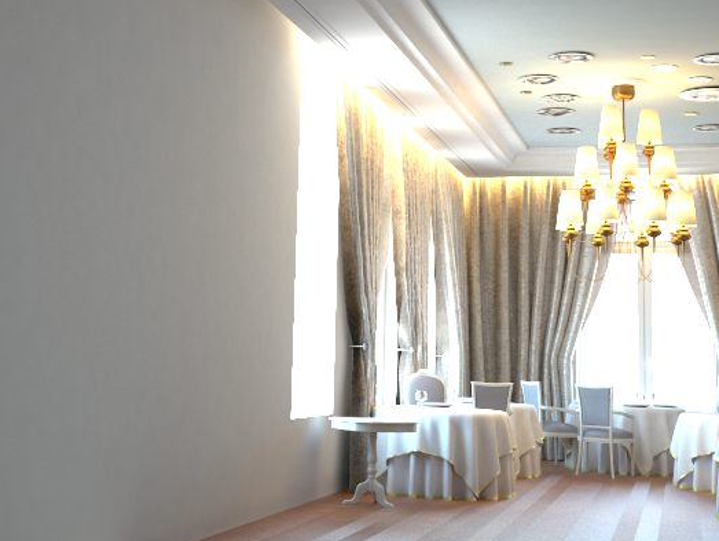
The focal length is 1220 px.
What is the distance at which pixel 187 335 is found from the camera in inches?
334

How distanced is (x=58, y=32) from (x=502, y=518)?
621 centimetres

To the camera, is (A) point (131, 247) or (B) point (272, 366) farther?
(B) point (272, 366)

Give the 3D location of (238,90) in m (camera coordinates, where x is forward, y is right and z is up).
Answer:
(9.40, -0.94, 1.40)

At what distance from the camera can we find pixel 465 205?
735 inches

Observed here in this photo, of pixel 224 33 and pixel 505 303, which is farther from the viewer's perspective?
pixel 505 303

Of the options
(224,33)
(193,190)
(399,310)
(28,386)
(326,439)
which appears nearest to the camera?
(28,386)

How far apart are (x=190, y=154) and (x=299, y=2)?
1.77 meters

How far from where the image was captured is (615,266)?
24.6 metres

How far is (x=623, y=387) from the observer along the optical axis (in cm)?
2443

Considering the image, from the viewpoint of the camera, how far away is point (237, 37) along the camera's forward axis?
30.7ft

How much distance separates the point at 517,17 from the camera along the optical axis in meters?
10.7

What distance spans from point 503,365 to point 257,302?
869 cm

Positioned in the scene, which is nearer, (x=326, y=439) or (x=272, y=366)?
(x=272, y=366)

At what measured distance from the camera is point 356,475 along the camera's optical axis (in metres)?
12.3

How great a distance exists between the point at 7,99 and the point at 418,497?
23.7ft

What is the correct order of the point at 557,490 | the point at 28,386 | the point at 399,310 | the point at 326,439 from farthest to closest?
1. the point at 399,310
2. the point at 557,490
3. the point at 326,439
4. the point at 28,386

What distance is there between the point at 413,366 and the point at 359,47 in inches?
204

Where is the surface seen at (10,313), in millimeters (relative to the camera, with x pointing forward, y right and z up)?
(6148, -1785, -222)

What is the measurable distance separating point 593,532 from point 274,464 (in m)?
2.63

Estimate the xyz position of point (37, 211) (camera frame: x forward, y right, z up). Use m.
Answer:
(6.40, -1.72, 0.31)

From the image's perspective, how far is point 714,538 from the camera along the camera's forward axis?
10203 millimetres

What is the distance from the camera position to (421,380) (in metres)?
14.0
